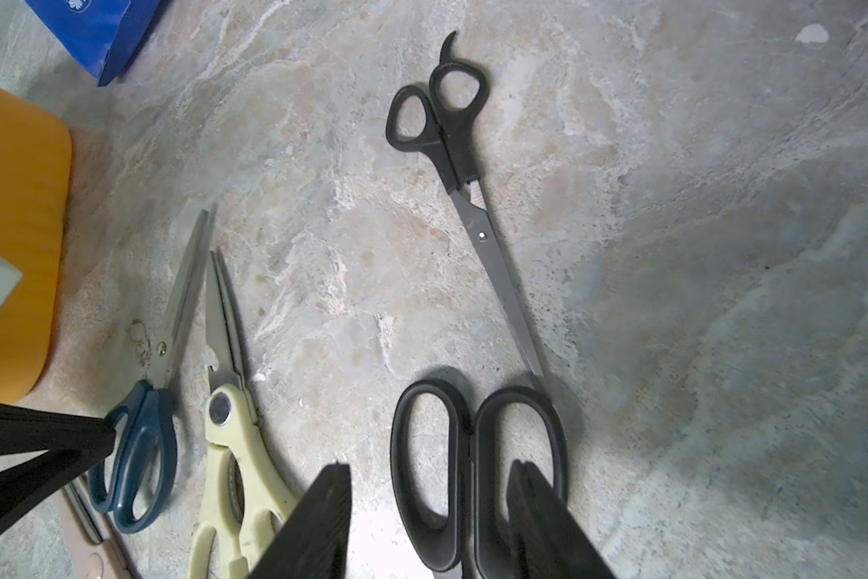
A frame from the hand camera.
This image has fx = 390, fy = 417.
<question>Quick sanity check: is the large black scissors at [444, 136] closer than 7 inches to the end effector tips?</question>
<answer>yes</answer>
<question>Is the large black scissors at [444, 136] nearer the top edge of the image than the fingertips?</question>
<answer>yes</answer>
